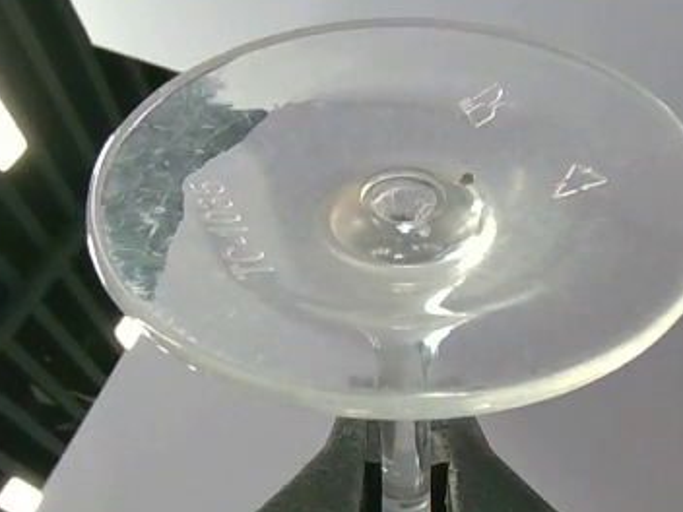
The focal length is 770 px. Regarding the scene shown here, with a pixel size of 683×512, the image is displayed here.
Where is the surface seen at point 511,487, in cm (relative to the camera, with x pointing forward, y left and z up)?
(9.1, -2.1, -2.9)

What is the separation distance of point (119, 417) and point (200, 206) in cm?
82.2

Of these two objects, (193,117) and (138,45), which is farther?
(138,45)

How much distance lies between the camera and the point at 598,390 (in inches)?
31.25

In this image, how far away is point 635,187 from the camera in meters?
0.083

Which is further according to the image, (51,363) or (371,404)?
(51,363)

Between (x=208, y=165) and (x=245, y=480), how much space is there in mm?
762

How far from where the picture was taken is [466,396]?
6.8 centimetres

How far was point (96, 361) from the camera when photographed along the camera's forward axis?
10.029ft

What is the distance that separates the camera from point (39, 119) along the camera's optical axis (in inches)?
89.91

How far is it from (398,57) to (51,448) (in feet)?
10.391

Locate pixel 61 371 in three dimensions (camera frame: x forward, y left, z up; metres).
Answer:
(2.908, 1.037, -0.433)

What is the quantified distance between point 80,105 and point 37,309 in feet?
2.214

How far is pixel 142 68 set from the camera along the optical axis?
102.69 inches

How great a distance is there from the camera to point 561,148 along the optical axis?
0.295ft

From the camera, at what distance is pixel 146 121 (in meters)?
0.094

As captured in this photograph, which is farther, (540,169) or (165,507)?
(165,507)
